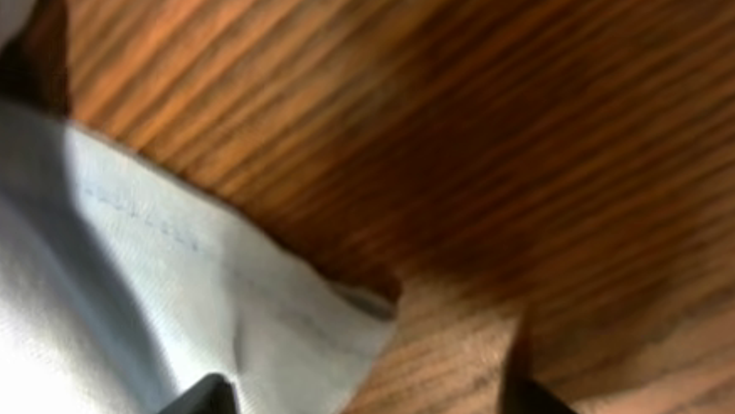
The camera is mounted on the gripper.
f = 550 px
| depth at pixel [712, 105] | 3 inches |
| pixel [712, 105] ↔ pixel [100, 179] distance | 4 inches |
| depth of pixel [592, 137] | 3 inches |
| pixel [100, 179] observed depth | 3 inches |
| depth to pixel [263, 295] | 4 inches |
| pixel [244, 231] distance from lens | 4 inches |
